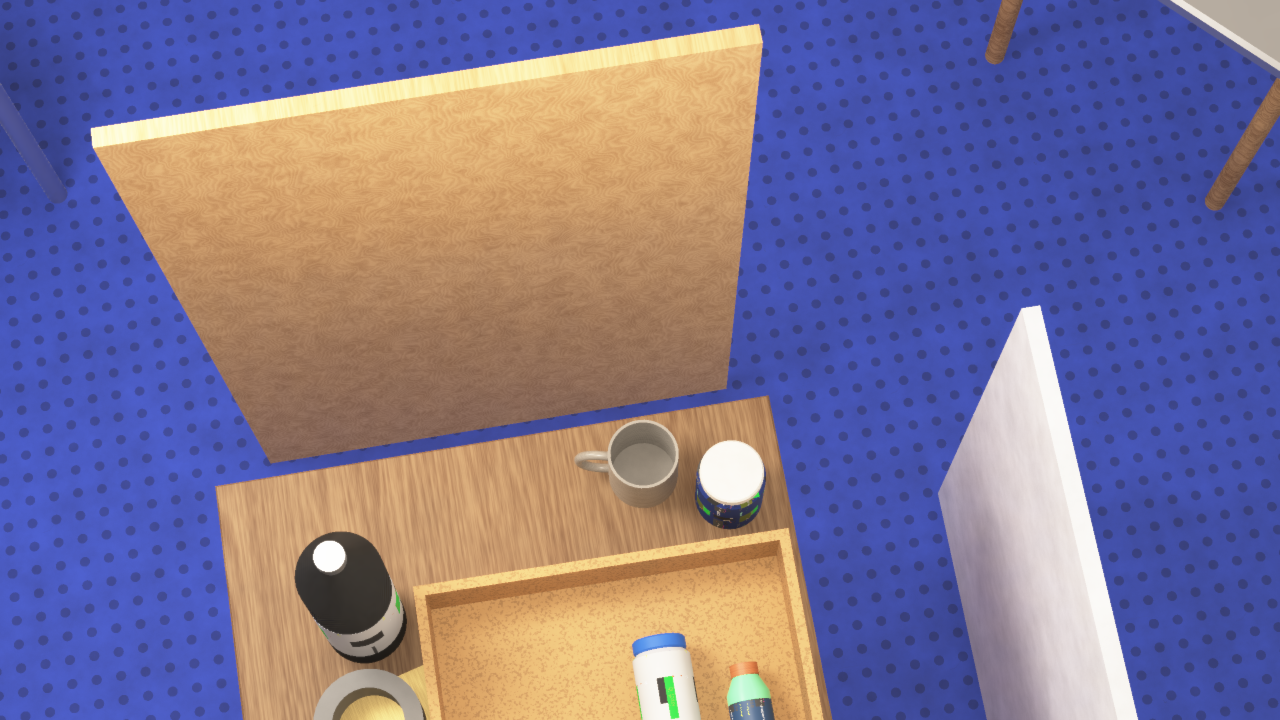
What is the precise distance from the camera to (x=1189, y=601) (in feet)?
10.51

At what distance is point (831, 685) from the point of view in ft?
10.39

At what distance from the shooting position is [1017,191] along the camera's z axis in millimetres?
3388

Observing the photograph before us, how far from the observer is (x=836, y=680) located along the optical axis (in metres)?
3.17

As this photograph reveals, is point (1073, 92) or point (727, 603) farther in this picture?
point (1073, 92)

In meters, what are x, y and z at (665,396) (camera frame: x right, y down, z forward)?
(0.035, 0.051, 3.283)

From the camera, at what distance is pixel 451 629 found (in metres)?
2.55

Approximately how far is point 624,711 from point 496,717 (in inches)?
5.36

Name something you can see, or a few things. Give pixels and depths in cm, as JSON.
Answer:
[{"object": "jar", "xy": [665, 678], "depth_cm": 246.7}]

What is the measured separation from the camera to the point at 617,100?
232.1cm

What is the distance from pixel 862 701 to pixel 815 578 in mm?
178

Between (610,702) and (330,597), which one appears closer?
(330,597)

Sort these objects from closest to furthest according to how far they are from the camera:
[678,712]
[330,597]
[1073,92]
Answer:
[330,597]
[678,712]
[1073,92]

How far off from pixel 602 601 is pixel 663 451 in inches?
7.10

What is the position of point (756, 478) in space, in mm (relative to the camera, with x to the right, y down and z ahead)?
(122, 124, 2486)

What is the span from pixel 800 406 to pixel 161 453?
0.89 m

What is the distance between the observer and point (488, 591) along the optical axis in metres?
2.52

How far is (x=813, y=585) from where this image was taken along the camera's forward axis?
3211mm
